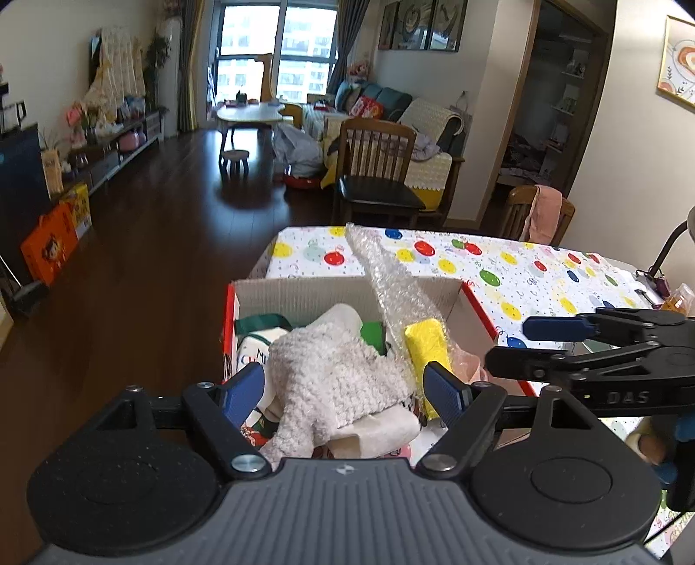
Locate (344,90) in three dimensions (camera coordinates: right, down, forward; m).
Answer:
(0.001, -2.540, 3.609)

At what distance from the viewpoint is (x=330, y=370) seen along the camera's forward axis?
22.6 cm

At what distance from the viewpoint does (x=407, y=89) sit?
2.808 metres

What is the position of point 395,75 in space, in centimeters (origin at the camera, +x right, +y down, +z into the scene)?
(56.9, -239.5, 304.6)

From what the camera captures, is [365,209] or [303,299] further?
[365,209]

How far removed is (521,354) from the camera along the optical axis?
165mm

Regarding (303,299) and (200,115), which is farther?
(200,115)

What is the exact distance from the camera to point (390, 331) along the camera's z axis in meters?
0.281

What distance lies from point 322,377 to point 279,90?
503.1 cm

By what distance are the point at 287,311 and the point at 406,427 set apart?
0.187 metres

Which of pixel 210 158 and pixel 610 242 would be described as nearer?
pixel 610 242

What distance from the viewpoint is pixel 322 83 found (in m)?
4.144

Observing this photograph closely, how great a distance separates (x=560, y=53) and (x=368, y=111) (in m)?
2.318

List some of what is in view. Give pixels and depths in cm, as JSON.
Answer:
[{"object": "dark wood floor", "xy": [152, 261], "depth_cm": 159.3}, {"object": "white cloth", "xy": [500, 278], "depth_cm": 60.2}]

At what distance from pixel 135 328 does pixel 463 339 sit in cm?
135.8

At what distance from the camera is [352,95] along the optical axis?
3.491 m

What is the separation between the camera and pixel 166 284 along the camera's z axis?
1469 mm

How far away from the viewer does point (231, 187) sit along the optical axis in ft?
8.061
